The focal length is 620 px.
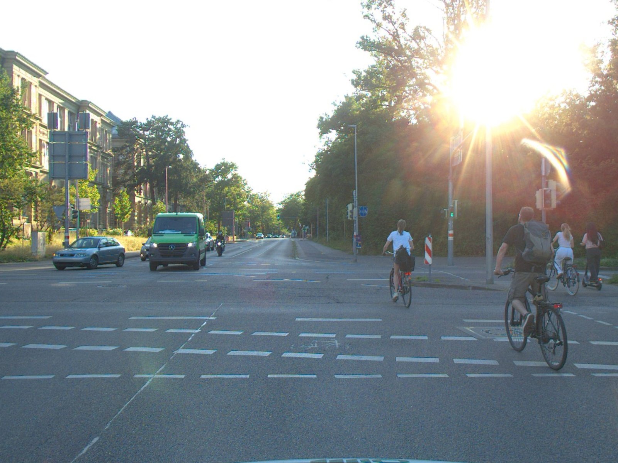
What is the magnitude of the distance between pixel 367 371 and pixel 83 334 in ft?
15.9

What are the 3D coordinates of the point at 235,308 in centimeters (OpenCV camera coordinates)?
(-151, 150, 1289)

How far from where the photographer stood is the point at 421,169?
3732cm

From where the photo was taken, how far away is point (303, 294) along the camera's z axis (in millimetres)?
15496

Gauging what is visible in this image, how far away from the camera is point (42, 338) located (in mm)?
9280

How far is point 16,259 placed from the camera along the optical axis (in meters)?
34.5

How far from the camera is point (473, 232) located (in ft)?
124

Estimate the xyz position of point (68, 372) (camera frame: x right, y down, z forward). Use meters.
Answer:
(-2.65, 1.49, 6.96)

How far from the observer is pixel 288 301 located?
46.5ft

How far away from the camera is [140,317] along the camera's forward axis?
11.6m

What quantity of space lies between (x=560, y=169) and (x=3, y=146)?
114 feet

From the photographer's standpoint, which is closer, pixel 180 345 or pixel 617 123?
pixel 180 345

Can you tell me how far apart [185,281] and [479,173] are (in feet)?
71.6

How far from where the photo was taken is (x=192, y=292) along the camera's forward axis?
52.8 feet

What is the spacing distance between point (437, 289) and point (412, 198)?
2356 cm

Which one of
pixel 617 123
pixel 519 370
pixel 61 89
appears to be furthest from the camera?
pixel 61 89

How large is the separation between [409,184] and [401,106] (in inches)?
204

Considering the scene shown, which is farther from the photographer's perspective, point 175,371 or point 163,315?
point 163,315

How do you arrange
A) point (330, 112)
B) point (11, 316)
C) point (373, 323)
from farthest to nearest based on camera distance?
point (330, 112), point (11, 316), point (373, 323)

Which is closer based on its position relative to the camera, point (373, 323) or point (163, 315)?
point (373, 323)

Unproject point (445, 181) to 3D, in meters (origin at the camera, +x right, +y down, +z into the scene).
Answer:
(8.00, -2.79, 36.40)

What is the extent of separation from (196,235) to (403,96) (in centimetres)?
2336

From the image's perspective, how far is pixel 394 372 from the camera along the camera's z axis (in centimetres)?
704
